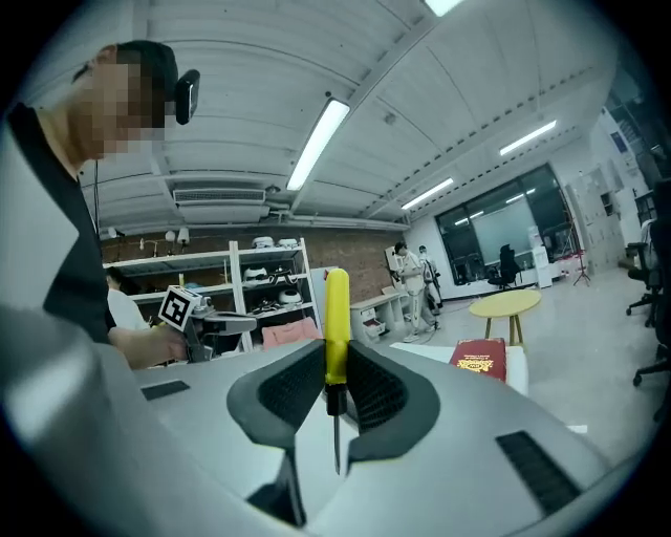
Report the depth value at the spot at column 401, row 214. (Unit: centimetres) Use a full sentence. Measured from the camera, the spot at column 401, row 214 is 479.4 centimetres away.
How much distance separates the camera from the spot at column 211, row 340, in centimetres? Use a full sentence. The spot at column 211, row 340 lies at roughly 25.5 centimetres from the camera.
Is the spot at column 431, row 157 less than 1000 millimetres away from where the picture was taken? no
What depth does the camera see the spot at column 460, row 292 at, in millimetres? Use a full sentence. The distance between the lens and the spot at column 460, row 292 is 3852 millimetres.
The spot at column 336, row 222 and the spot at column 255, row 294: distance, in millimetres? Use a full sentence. In the real scene, the spot at column 336, row 222 and the spot at column 255, row 294 are separated by 2141 millimetres, point to point.
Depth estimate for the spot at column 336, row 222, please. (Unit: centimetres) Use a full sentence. From the lens, the spot at column 336, row 222 is about 336.9 centimetres away.
